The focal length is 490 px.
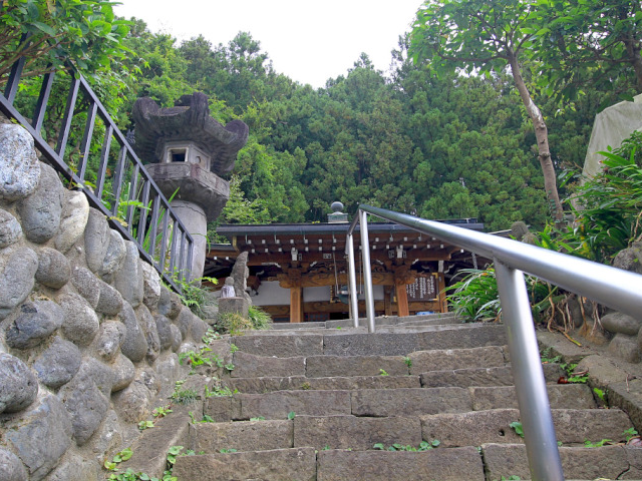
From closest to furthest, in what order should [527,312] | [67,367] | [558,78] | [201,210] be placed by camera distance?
[527,312] → [67,367] → [558,78] → [201,210]

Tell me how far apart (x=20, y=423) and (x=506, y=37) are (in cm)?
585

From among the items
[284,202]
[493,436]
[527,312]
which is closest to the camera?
[527,312]

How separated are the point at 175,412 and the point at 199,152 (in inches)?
172

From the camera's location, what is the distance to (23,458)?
56.7 inches

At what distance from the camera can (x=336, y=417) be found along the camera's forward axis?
227 cm

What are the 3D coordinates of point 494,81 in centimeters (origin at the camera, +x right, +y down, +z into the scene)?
(580, -533, 1642)

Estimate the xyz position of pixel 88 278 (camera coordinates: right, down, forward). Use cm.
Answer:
(-94, 15, 200)

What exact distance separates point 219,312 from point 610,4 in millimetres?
3874

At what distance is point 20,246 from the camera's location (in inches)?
64.3

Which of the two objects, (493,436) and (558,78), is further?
(558,78)

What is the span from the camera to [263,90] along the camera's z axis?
675 inches

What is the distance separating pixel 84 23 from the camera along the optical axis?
1.98 m

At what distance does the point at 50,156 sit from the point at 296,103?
15.7m

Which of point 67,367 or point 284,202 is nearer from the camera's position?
point 67,367

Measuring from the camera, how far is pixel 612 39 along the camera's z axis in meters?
3.92

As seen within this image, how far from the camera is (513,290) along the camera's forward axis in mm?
866

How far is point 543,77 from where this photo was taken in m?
4.37

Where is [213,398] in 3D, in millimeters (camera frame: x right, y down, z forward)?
(-565, 828, 2579)

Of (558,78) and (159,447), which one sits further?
(558,78)

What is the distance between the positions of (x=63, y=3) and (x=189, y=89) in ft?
45.2

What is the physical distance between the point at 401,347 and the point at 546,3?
311cm

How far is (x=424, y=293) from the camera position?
29.2 ft
